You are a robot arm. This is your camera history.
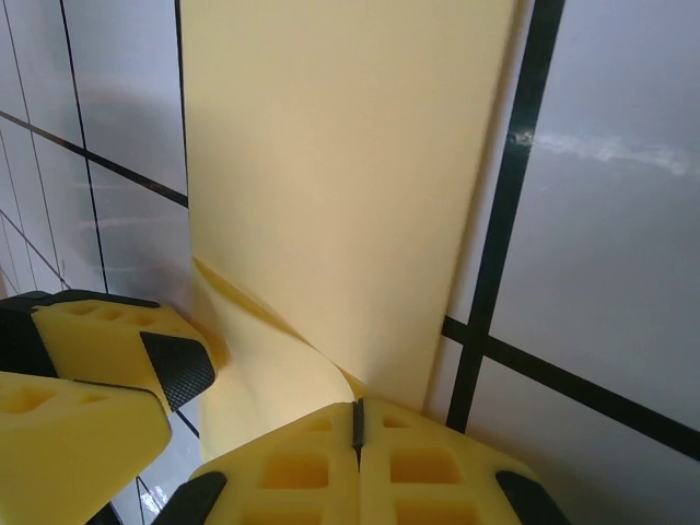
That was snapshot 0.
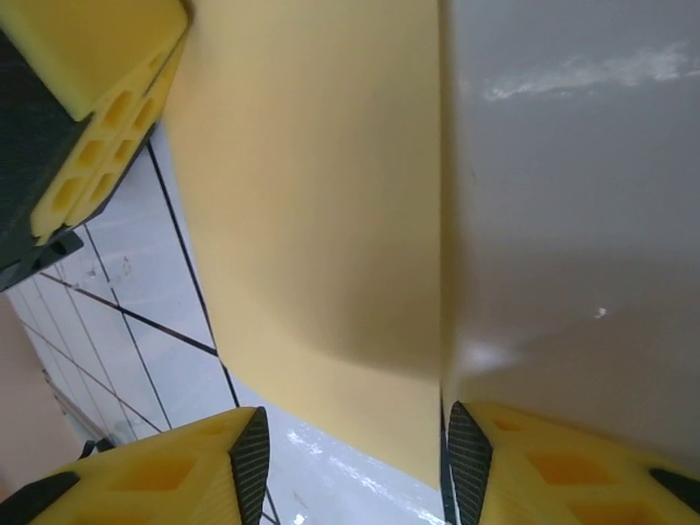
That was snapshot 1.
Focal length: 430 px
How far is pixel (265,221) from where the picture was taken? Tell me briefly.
Pixel (265,221) sits 11.6 cm from the camera.

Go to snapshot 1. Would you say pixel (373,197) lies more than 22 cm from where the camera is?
no

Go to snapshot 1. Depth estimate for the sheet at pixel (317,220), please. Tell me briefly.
Relative to the camera, the sheet at pixel (317,220) sits at a depth of 10.3 cm.

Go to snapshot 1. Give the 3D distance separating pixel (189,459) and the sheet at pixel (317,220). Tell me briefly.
Between pixel (189,459) and the sheet at pixel (317,220), the distance is 5.7 cm.

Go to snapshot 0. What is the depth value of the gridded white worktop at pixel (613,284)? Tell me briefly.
The depth of the gridded white worktop at pixel (613,284) is 5.7 cm.

